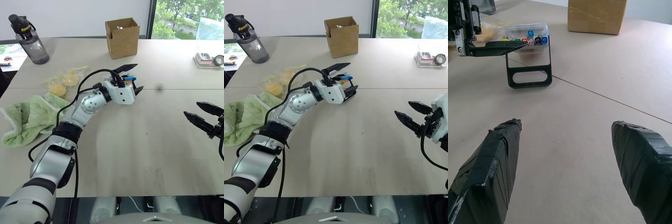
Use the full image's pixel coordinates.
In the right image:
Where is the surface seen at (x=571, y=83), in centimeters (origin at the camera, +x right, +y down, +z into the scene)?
(2.1, -5.3, 33.9)

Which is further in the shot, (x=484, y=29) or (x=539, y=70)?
(x=484, y=29)

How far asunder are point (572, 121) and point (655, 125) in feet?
0.381

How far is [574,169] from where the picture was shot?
21.6 centimetres

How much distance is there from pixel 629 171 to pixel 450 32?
26.4 centimetres

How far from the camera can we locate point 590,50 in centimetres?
43.4

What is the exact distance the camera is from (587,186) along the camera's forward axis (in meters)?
0.201

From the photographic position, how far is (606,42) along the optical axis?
1.522 feet

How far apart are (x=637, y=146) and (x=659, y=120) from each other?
0.749ft

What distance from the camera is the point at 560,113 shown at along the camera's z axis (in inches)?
11.14

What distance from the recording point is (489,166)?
2.34 inches

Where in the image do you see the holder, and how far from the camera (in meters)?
(530,69), 0.317 meters

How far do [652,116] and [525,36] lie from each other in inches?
9.65

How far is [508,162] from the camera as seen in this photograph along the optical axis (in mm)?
73

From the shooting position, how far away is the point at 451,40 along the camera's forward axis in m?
0.248

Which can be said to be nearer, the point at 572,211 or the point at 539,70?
the point at 572,211

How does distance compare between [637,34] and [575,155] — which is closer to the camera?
[575,155]

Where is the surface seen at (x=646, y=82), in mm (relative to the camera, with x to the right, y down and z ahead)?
(155, -52, 338)
